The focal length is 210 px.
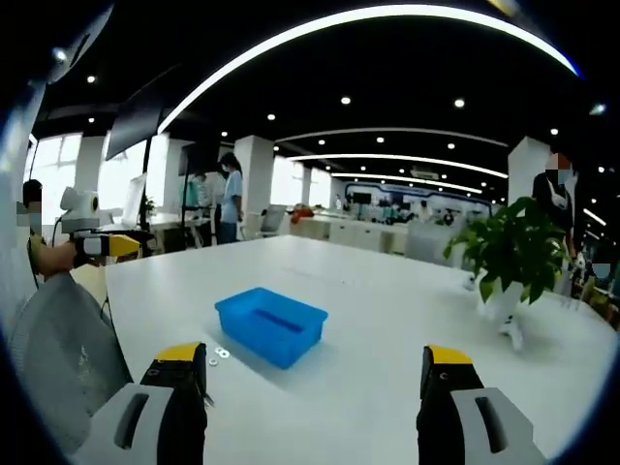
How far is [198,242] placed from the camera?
2.212 metres

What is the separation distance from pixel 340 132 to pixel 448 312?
4076 mm

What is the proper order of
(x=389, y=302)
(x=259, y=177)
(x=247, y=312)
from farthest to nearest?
(x=259, y=177) → (x=389, y=302) → (x=247, y=312)

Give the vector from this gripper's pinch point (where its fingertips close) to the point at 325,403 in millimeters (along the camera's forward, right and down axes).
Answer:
(77, 13, 133)

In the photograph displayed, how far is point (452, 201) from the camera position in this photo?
13.551 feet

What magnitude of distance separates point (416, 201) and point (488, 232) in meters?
5.055

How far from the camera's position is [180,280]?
0.499 metres

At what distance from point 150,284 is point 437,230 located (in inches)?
73.51

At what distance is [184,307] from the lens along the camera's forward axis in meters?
0.373

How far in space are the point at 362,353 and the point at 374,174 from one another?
558.0cm

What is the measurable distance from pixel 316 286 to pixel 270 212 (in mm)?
2107

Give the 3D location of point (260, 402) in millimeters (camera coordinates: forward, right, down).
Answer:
(193, -64, 190)

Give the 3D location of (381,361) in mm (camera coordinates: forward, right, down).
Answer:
(285, 113, 186)

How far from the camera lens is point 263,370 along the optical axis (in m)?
0.252

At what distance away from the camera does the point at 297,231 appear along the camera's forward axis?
335.4 centimetres

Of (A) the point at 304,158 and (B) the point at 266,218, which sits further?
(A) the point at 304,158

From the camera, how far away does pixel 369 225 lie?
2.878 metres

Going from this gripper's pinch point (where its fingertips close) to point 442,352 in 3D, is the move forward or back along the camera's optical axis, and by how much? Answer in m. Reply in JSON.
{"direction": "back", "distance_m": 0.040}

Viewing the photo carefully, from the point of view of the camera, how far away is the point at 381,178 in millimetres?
5134

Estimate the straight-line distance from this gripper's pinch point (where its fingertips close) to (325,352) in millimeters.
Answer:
215

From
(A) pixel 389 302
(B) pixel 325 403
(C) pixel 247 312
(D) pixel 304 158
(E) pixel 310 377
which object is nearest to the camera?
(B) pixel 325 403

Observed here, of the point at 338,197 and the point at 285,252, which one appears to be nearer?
the point at 285,252

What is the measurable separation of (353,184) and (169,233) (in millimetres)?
4788

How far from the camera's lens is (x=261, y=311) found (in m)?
0.403

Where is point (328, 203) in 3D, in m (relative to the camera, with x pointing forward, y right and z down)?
(5.538, 0.457, -1.210)

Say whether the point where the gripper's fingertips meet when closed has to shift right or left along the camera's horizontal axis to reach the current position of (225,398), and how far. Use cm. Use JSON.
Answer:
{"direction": "left", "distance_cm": 11.2}

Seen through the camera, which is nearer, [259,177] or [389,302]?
[389,302]
